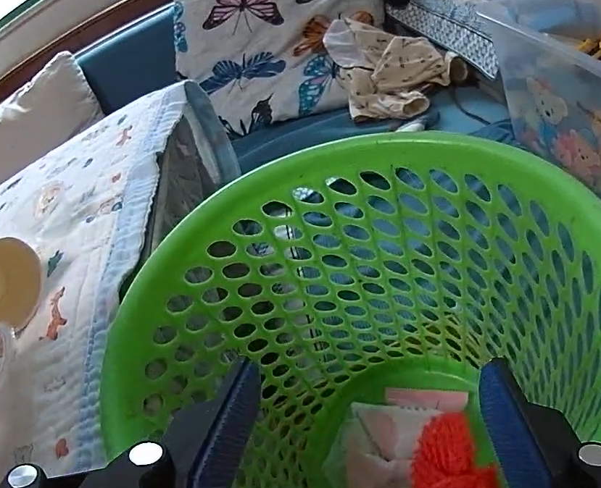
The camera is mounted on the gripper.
Measured from the camera, the point at (391, 431) is 33.2 cm away.
In this photo, of the point at (600, 122) and the point at (341, 310), the more distant one is the point at (600, 122).
Of the pair the point at (67, 305) and the point at (432, 373), the one farther out is the point at (432, 373).
